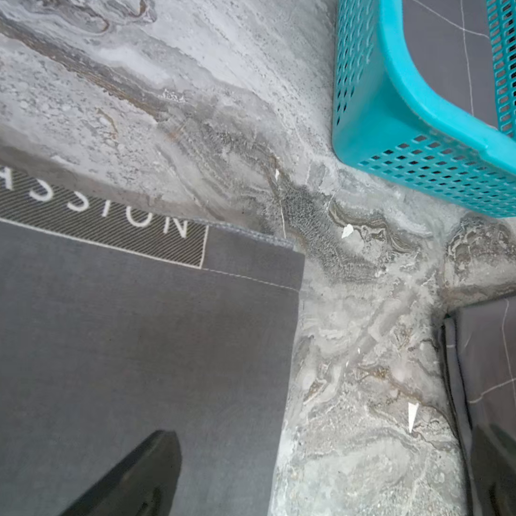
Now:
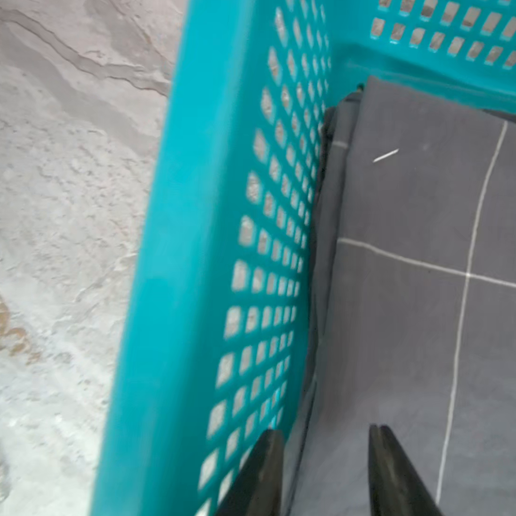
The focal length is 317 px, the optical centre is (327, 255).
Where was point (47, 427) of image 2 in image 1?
out of view
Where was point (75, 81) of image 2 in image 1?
out of view
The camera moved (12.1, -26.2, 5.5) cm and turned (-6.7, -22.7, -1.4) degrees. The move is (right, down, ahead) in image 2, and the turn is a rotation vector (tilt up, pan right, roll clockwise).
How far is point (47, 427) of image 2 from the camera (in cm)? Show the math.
Same point in image 1: out of view, so can't triangulate
Depth ≈ 14.8 cm
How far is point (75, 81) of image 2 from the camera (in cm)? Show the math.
Same point in image 1: out of view, so can't triangulate
Depth ≈ 16.3 cm
